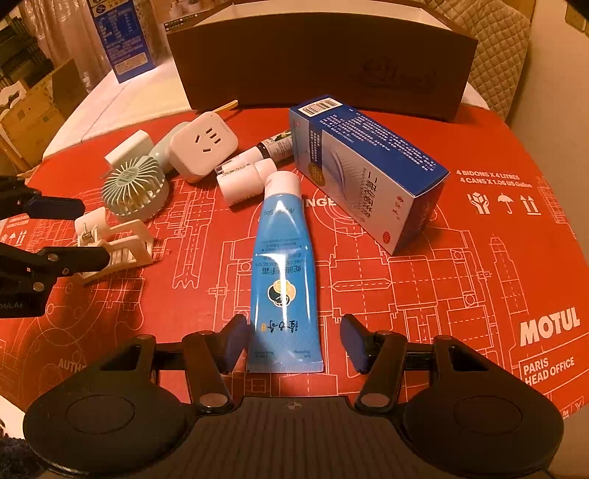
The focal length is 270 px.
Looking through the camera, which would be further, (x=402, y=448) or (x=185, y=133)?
(x=185, y=133)

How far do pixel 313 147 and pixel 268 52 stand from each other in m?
0.148

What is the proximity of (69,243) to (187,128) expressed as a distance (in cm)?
17.5

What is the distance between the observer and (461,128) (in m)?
0.264

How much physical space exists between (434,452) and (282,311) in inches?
5.19

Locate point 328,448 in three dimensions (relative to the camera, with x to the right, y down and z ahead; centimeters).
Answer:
(0.7, 3.7, 4.3)

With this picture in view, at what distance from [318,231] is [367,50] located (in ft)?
0.646

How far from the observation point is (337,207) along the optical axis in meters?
0.214

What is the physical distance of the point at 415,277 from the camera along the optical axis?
17.8 centimetres

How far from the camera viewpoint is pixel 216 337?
0.327 feet

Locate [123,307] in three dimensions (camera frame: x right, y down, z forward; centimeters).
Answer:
(-13.2, 4.1, 18.2)

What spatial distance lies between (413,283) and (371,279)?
0.030 meters

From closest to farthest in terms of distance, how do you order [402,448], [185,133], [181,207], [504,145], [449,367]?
[402,448]
[449,367]
[185,133]
[181,207]
[504,145]

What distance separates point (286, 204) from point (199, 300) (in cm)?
9.0

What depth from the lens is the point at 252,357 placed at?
157 mm

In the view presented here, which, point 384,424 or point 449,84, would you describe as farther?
point 449,84

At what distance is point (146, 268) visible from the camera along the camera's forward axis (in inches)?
7.82

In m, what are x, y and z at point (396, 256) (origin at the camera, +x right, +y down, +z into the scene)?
(0.074, 0.001, 0.187)

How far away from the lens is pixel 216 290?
185 millimetres

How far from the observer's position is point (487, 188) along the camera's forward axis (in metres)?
0.214

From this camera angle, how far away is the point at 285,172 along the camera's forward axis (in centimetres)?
19.7

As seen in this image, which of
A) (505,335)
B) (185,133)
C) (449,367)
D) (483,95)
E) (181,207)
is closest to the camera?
(449,367)

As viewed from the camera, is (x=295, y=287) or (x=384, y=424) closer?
(x=384, y=424)
